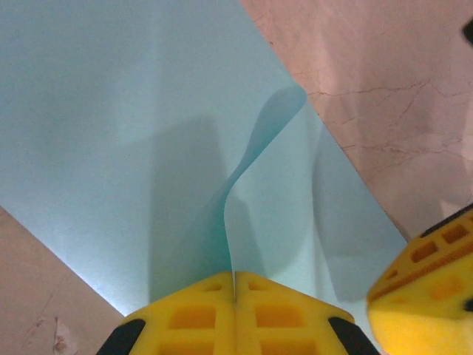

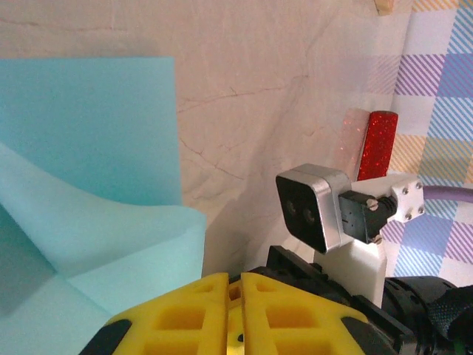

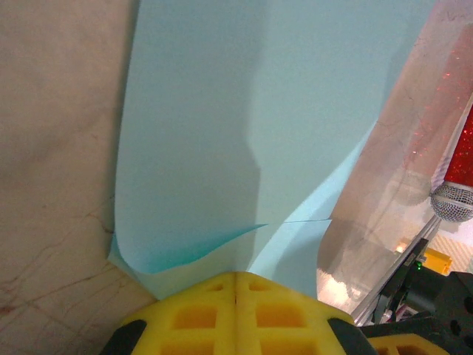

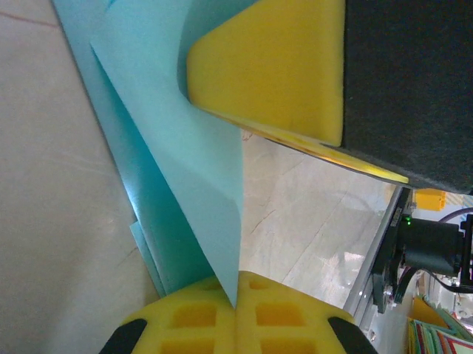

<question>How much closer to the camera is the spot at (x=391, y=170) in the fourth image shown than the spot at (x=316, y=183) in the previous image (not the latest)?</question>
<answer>5.3 cm</answer>
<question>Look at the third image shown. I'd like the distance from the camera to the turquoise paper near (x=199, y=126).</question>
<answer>6.2 cm</answer>
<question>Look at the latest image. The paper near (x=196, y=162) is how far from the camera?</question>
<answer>7.7 cm</answer>
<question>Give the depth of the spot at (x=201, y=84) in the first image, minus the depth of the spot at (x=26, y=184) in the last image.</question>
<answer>4.5 cm</answer>
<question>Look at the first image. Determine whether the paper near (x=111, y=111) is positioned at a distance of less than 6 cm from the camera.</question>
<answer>no</answer>
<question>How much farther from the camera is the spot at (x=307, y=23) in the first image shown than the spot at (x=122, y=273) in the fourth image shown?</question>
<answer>5.0 cm</answer>
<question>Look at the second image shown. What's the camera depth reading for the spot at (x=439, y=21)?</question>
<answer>60.6 cm</answer>
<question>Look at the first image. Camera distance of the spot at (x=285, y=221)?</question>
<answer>10.7 cm</answer>
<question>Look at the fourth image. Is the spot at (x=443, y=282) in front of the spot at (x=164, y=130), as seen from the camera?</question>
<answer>no</answer>
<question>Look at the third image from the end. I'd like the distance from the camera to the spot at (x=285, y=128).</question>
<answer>21.5 cm</answer>
